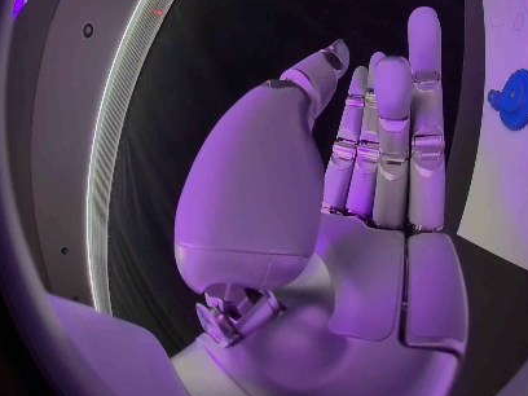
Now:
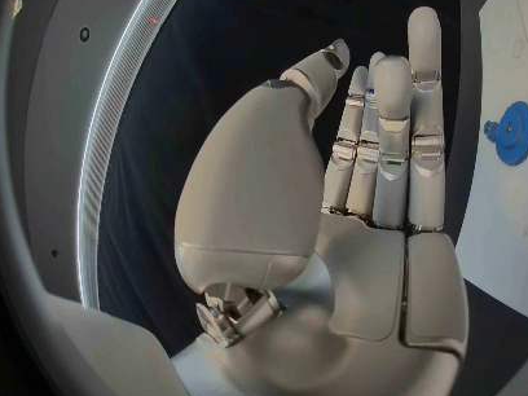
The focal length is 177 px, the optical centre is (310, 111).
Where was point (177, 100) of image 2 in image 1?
[184, 88]
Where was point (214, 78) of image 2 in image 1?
[220, 64]
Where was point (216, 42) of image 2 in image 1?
[221, 28]
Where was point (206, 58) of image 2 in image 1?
[211, 45]
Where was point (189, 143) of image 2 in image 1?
[197, 129]
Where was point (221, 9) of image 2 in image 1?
out of view
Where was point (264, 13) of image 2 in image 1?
out of view
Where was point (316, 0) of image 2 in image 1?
out of view
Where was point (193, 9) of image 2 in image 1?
out of view
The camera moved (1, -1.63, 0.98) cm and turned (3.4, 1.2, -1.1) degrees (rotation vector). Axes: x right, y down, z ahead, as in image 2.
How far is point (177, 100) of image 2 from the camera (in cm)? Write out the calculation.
In image 1: (184, 88)
Lens distortion: too large to triangulate
Estimated depth ≈ 70.4 cm
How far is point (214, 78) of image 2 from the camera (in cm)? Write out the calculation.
In image 1: (220, 64)
Lens distortion: too large to triangulate
Estimated depth ≈ 68.0 cm
